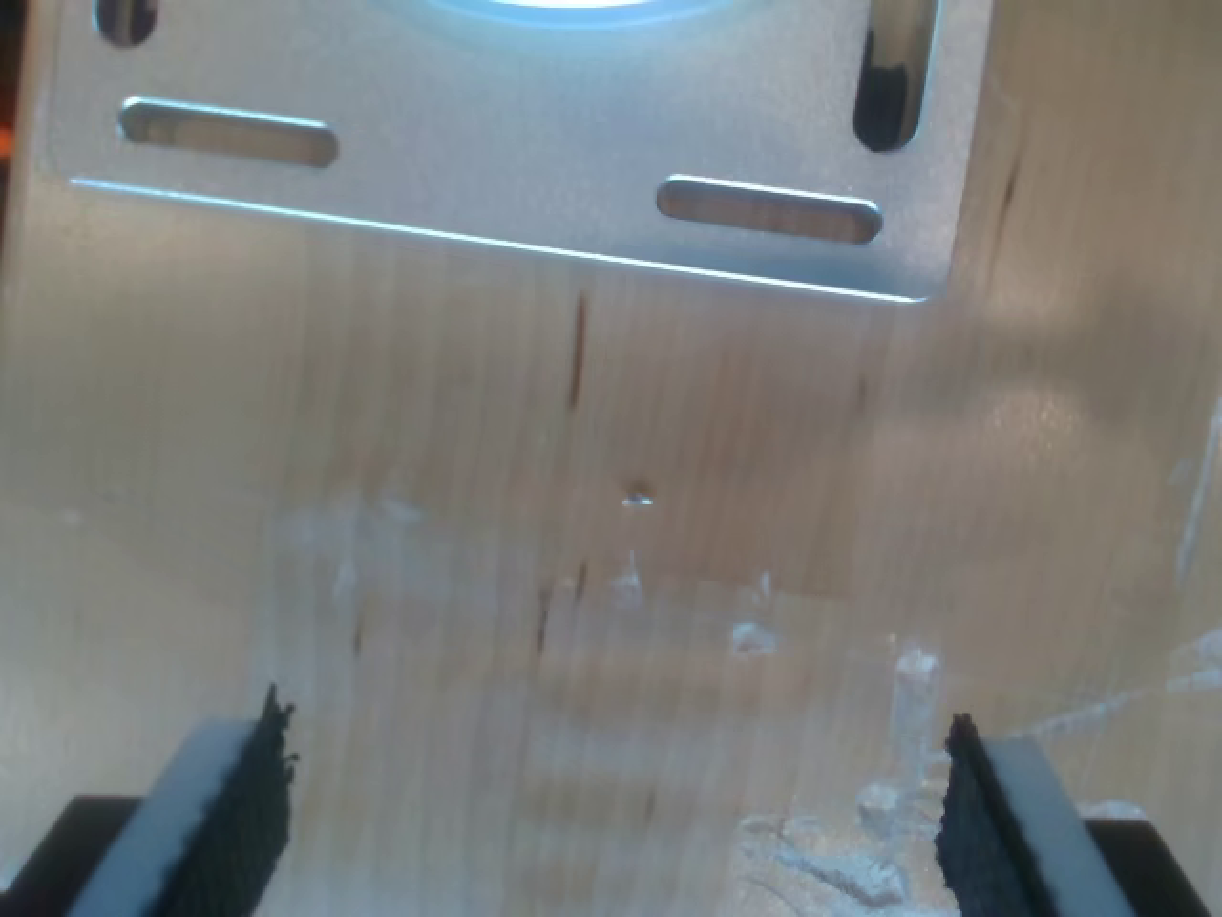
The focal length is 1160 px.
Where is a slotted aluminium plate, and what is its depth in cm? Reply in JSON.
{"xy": [516, 170], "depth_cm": 16.3}
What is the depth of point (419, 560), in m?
0.175
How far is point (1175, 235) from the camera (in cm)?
16.6
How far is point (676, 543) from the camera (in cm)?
17.3
